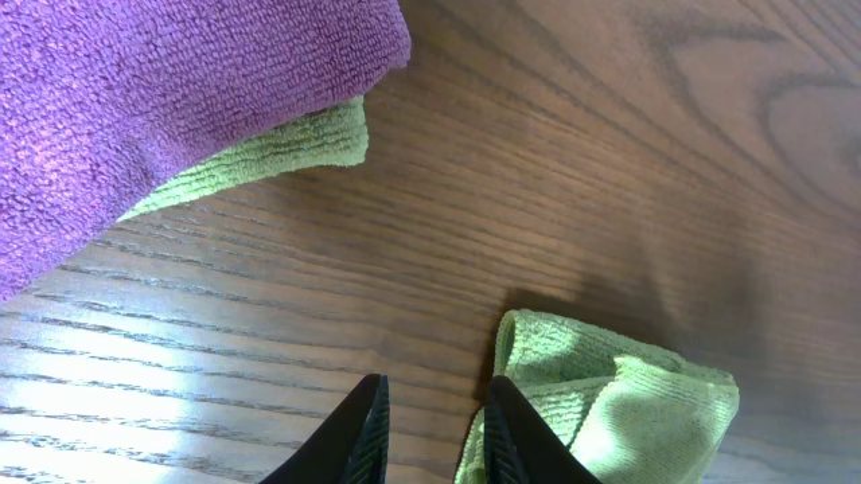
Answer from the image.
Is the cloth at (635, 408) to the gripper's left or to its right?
right
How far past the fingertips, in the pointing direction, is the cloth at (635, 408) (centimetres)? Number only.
7.6
